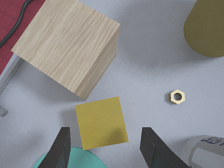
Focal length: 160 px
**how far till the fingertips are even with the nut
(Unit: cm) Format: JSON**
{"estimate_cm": 6.1}

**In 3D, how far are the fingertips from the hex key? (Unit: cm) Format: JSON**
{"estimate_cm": 14.0}

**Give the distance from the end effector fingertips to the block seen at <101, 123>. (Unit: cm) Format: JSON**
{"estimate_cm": 2.6}

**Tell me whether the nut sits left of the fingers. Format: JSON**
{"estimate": false}

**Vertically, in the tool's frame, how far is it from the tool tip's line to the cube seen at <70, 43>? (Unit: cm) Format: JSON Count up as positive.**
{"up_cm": 6.0}

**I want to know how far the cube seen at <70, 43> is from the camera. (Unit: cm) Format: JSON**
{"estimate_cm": 11.7}

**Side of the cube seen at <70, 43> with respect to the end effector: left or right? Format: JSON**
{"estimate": "left"}

